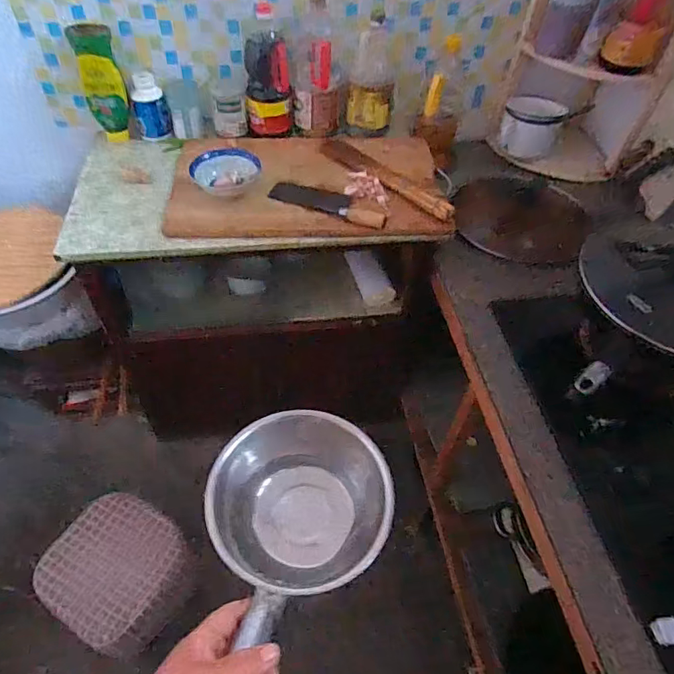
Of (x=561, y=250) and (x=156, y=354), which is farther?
(x=156, y=354)

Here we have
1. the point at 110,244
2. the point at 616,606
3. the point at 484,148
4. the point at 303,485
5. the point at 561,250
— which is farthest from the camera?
the point at 484,148

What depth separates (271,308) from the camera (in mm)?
1253

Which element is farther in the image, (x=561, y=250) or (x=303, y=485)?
(x=561, y=250)

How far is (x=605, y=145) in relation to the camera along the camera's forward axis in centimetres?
119.3

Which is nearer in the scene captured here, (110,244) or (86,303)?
(110,244)

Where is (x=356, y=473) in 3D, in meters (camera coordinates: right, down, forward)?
(0.021, 0.150, 0.521)

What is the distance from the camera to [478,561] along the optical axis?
1076 mm

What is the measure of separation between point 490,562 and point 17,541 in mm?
1238

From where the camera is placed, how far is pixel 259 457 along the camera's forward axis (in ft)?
1.669

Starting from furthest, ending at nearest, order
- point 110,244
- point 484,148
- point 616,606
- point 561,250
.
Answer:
point 484,148, point 561,250, point 110,244, point 616,606

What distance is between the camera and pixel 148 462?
4.641ft

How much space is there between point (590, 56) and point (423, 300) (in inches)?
24.25

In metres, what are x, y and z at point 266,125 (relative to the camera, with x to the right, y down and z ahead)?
(-0.172, -0.507, 1.177)

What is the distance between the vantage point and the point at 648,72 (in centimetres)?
107.3

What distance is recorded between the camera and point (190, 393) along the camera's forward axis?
126.9 centimetres

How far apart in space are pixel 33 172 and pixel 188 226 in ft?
2.438

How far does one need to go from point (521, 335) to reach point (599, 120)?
0.610 meters

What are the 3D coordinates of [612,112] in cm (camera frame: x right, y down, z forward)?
(62.8, -51.1, 116.0)

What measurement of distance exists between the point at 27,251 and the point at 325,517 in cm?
109.2

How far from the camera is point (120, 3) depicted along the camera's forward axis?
1045 millimetres

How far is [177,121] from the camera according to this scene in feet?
3.852

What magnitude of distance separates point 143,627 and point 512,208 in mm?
1167
